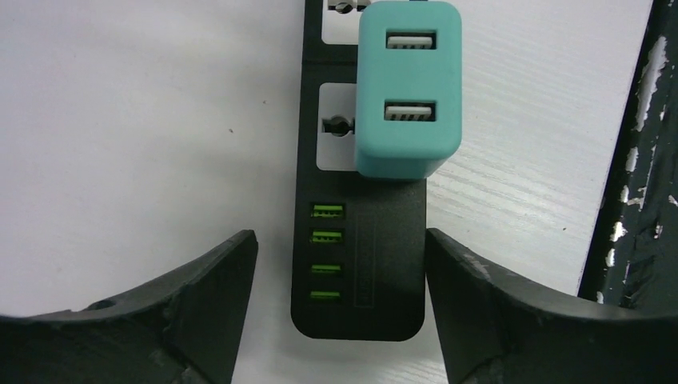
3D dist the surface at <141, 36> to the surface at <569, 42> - 20.5 centimetres
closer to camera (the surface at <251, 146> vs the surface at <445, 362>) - the surface at <445, 362>
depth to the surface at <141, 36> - 16.5 centimetres
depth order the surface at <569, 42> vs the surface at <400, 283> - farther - the surface at <569, 42>
